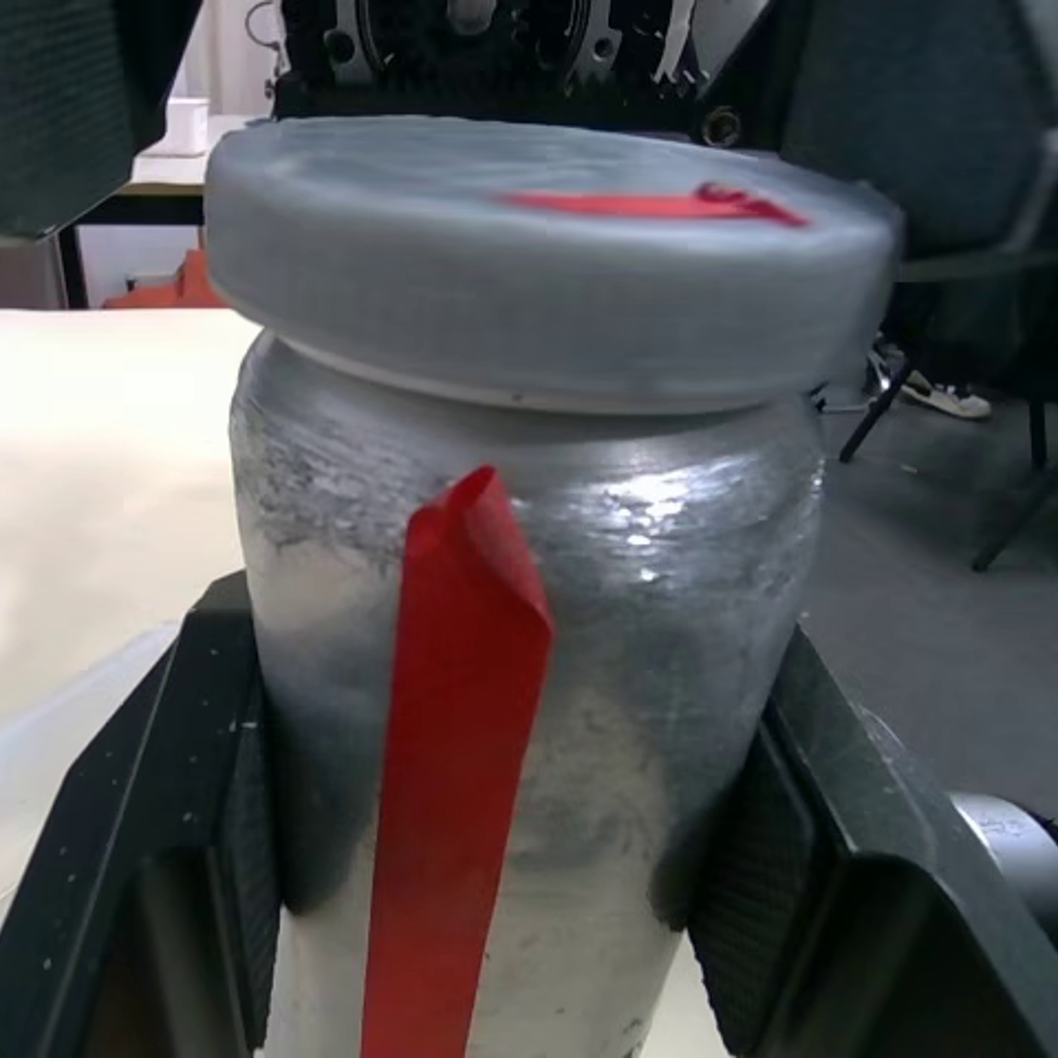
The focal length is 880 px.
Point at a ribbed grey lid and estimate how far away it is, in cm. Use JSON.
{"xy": [369, 236], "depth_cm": 5.3}
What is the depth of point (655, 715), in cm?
6.0
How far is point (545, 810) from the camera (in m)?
0.063
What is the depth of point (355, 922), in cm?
7.3
